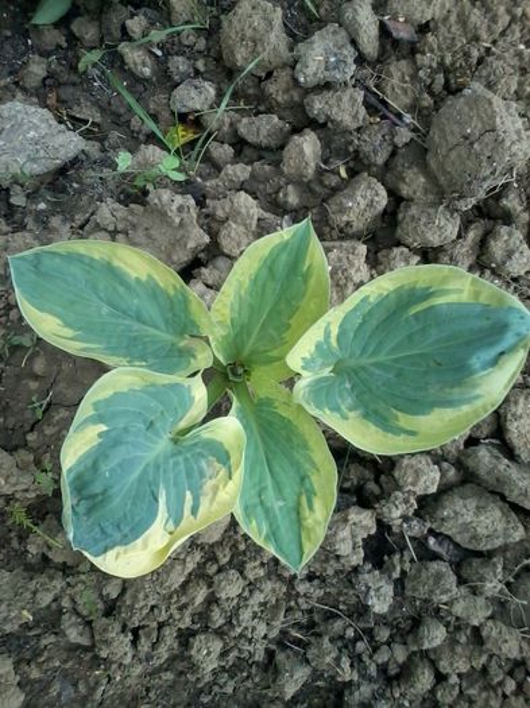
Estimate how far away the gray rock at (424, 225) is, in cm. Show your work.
Edges: (396, 225), (460, 225)
Real span ≈ 3.8 cm
Span in pixels = 460 − 396 = 64 px
Focal length ≈ 620 px
Depth = focal length × real span / span in pixels = 620 × 3.8 / 64 = 36.8 cm
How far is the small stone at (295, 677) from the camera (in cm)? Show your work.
Edges: (288, 648), (288, 700)
Real span ≈ 2.9 cm
Span in pixels = 700 − 648 = 52 px
Depth = focal length × real span / span in pixels = 620 × 2.9 / 52 = 34.6 cm
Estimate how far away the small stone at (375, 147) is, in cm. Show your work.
Edges: (377, 121), (377, 168)
Real span ≈ 2.8 cm
Span in pixels = 168 − 121 = 47 px
Depth = focal length × real span / span in pixels = 620 × 2.8 / 47 = 36.9 cm
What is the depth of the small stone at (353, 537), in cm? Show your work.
Edges: (371, 510), (344, 568)
Real span ≈ 3.6 cm
Span in pixels = √((371 − 344)² + (568 − 510)²) = 64 px
Depth = focal length × real span / span in pixels = 620 × 3.6 / 64 = 34.9 cm
